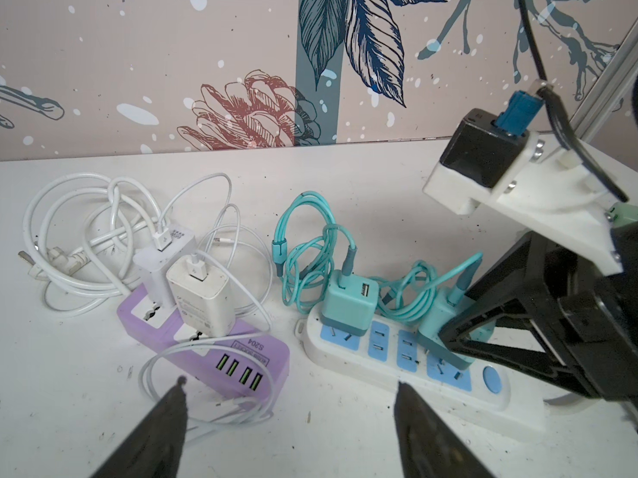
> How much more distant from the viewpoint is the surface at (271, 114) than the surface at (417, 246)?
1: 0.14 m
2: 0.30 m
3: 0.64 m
1
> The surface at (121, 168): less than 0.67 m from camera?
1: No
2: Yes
2
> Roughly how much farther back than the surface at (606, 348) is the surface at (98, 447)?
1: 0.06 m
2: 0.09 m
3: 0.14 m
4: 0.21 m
1
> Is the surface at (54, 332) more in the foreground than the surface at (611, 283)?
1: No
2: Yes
1
